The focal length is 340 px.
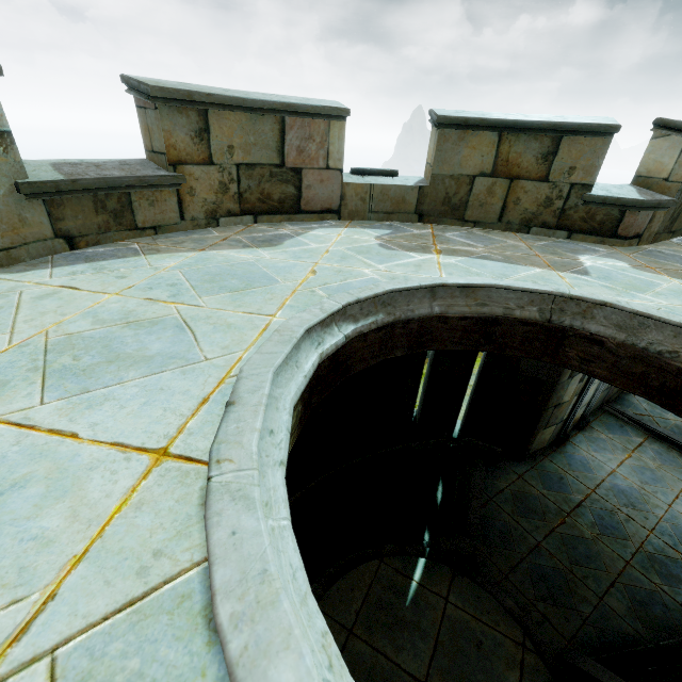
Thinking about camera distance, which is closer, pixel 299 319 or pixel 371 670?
pixel 299 319

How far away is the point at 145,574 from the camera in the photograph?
970 mm

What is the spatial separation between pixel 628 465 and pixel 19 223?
34.1 ft

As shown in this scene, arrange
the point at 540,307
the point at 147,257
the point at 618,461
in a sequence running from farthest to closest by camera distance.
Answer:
the point at 618,461 → the point at 147,257 → the point at 540,307

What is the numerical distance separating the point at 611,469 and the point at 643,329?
604 cm

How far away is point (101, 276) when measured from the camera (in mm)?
2816

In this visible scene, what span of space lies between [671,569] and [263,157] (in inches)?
343

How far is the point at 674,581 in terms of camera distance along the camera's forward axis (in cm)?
525

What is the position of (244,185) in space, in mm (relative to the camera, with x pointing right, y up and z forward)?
(-1254, 2016, 4434)

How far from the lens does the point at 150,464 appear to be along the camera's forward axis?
129cm

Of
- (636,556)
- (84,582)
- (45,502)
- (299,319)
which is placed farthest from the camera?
(636,556)

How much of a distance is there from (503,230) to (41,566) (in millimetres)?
5933

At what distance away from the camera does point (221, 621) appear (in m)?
0.84

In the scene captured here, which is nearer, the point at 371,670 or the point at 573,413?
the point at 371,670

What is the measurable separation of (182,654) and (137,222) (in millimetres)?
4043

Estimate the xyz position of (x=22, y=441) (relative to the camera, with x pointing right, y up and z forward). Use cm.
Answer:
(-125, -40, 134)

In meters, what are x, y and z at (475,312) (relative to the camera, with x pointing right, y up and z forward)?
(1.20, 0.25, 3.05)

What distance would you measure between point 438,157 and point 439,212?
2.53 ft

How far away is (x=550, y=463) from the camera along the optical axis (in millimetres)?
7098

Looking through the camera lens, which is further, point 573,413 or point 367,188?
point 573,413

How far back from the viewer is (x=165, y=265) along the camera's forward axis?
3.12m

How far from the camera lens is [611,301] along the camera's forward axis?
2834mm

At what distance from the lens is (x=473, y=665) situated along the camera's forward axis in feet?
14.0
